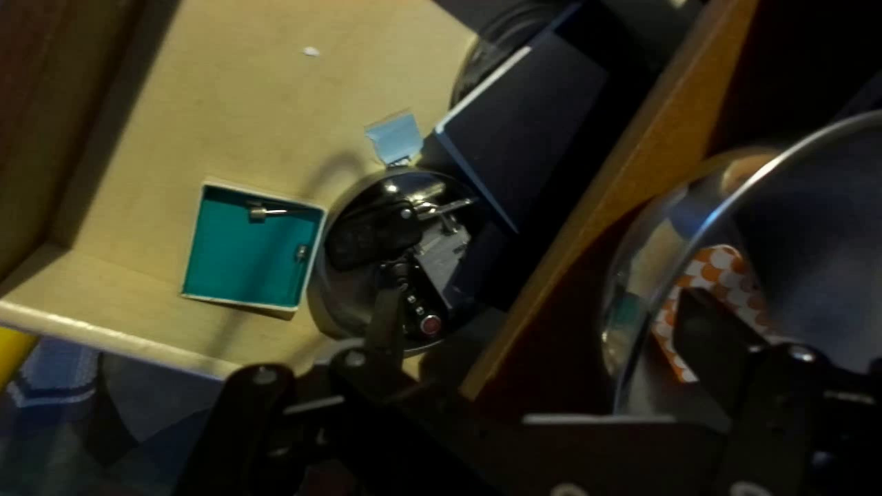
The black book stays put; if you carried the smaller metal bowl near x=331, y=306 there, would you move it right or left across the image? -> Right.
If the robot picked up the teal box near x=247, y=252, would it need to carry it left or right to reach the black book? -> Right.
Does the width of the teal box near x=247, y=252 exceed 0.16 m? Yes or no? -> No.
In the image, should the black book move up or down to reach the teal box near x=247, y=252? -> Down.
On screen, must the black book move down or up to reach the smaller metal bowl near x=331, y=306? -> Down.
